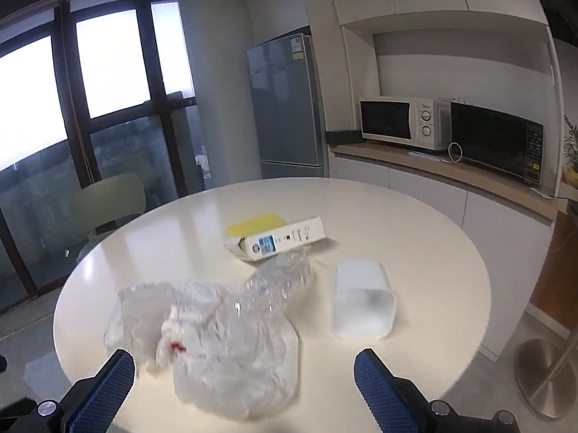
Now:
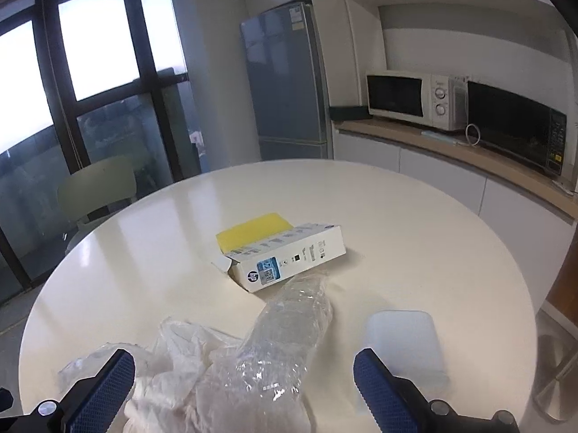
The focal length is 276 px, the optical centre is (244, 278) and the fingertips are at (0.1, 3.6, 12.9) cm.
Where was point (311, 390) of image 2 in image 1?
[298, 321]
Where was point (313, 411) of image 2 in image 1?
[299, 333]
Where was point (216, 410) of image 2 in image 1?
[230, 319]
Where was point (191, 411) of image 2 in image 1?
[212, 325]
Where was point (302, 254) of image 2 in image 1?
[291, 235]
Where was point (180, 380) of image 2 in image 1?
[205, 306]
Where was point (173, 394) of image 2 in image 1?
[200, 313]
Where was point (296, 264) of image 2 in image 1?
[287, 242]
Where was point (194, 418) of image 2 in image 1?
[214, 328]
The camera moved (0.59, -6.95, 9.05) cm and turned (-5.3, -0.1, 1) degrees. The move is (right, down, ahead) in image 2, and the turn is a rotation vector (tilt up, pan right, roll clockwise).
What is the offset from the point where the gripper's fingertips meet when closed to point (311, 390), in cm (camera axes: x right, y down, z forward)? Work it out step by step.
Match in image 1: (298, 321)
Lens distortion: too large to triangulate
Depth ≈ 20.3 cm
Right of the camera ≈ 5.4 cm
Down from the camera ≈ 9.0 cm
From the fingertips = (right, down, depth) - fingertips = (5.4, 9.0, 20.3) - (0.1, 3.6, 12.9) = (5.3, 5.4, 7.4) cm
If I closed now, would that point be between the fingertips? no
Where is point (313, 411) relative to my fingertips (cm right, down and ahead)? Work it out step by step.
Match in image 1: (299, 333)
Lens distortion: too large to triangulate
Depth ≈ 18.8 cm
Right of the camera ≈ 5.3 cm
Down from the camera ≈ 10.2 cm
From the fingertips = (right, down, depth) - fingertips = (5.3, 10.2, 18.8) - (0.1, 3.6, 12.9) = (5.2, 6.6, 5.9) cm
If I closed now, would that point be between the fingertips? no
